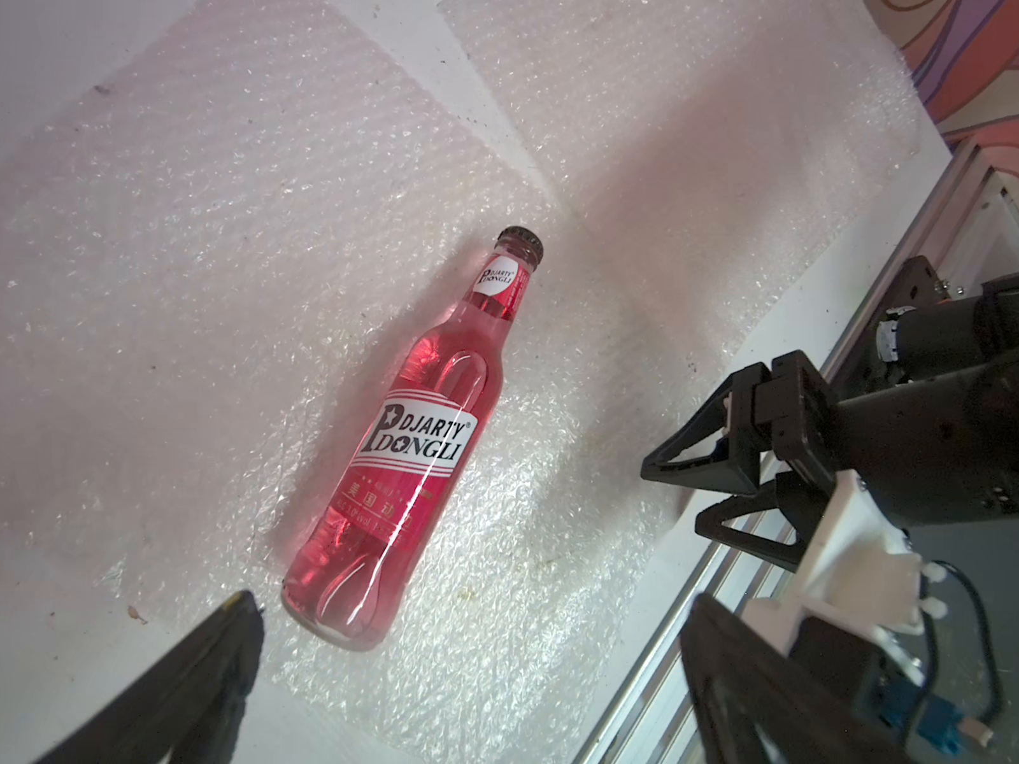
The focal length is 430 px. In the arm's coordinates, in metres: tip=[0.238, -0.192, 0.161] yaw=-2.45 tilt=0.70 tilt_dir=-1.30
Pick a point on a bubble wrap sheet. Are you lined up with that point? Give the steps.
Bubble wrap sheet: pixel (183, 265)
Spot straight below the gripper: (391, 534)
Gap right in the image: about -0.101 m
Gap up in the image: about 0.121 m
Image right, in the arm's axes = (cos(yaw), sin(yaw)) = (cos(-2.45), sin(-2.45)) = (-0.770, -0.638)
Image up, in the arm's axes = (-sin(yaw), cos(yaw)) = (0.638, -0.770)
Move = gap right * image right + gap up * image up = -0.101 * (-0.770, -0.638) + 0.121 * (0.638, -0.770) = (0.155, -0.029) m
New position = tip + move = (0.238, -0.192) + (0.155, -0.029) = (0.393, -0.221) m
Distance to move = sqrt(0.155^2 + (-0.029)^2) = 0.158 m
Lined up (within 0.02 m)? 0.158 >= 0.02, so no
